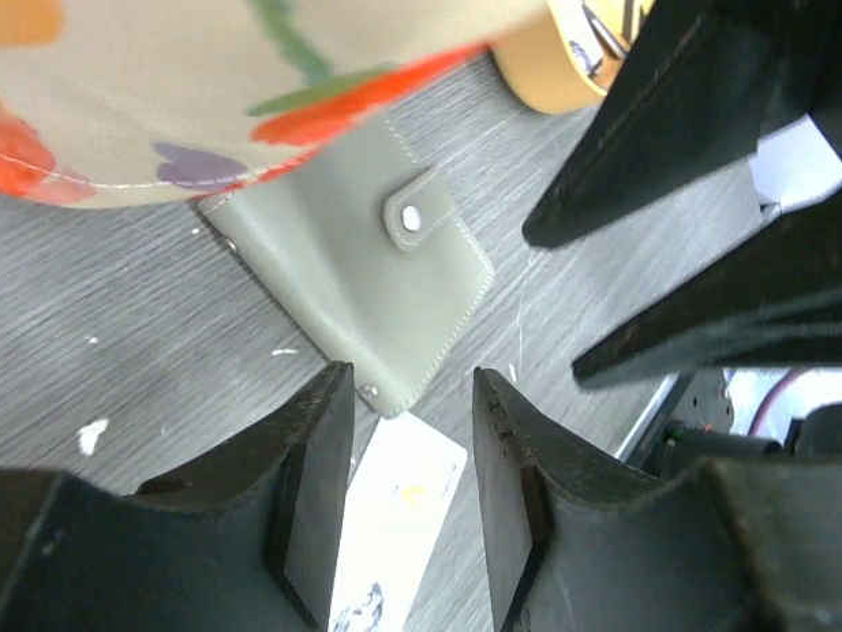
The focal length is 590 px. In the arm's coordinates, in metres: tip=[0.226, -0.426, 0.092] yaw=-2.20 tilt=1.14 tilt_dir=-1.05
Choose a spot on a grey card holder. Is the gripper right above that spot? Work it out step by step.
Grey card holder: at (351, 236)
Spot straight below the gripper: (269, 376)
Gap right in the picture: about 0.021 m
Gap up in the picture: about 0.049 m
Picture right, in the arm's axes = (cos(yaw), sin(yaw)) = (cos(-2.20), sin(-2.20)) = (-0.589, -0.808)
Picture up, in the arm's axes = (-sin(yaw), cos(yaw)) = (0.808, -0.589)
Move = gap right * picture right + gap up * picture up = 0.021 * (-0.589, -0.808) + 0.049 * (0.808, -0.589) = (0.027, -0.046) m
Goal = tip + move = (0.226, -0.426) + (0.027, -0.046) = (0.253, -0.472) m
Distance to move = sqrt(0.027^2 + (-0.046)^2) = 0.053 m
Lined up (within 0.02 m)? 0.053 >= 0.02, so no
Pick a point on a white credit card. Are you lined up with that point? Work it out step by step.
White credit card: at (407, 475)
Spot straight below the gripper: (269, 376)
Gap right in the picture: about 0.065 m
Gap up in the picture: about -0.042 m
Picture right, in the arm's axes = (cos(yaw), sin(yaw)) = (cos(-2.20), sin(-2.20)) = (-0.589, -0.808)
Picture up, in the arm's axes = (-sin(yaw), cos(yaw)) = (0.808, -0.589)
Move = gap right * picture right + gap up * picture up = 0.065 * (-0.589, -0.808) + (-0.042) * (0.808, -0.589) = (-0.072, -0.028) m
Goal = tip + move = (0.226, -0.426) + (-0.072, -0.028) = (0.154, -0.454) m
Distance to move = sqrt((-0.072)^2 + (-0.028)^2) = 0.077 m
Lined up (within 0.02 m)? 0.077 >= 0.02, so no
